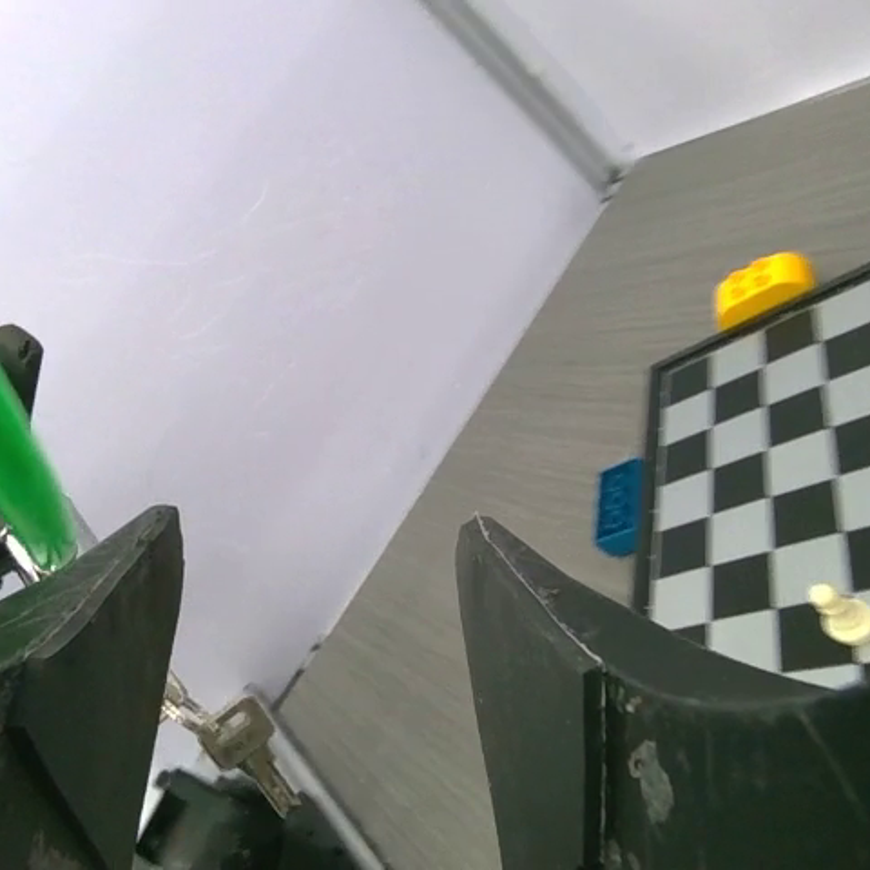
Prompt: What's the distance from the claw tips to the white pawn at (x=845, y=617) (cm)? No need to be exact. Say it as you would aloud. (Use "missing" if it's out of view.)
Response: thirty-one centimetres

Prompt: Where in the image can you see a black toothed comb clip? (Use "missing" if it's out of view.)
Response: missing

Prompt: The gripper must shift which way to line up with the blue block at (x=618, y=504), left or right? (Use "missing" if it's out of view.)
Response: right

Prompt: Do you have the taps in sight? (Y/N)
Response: N

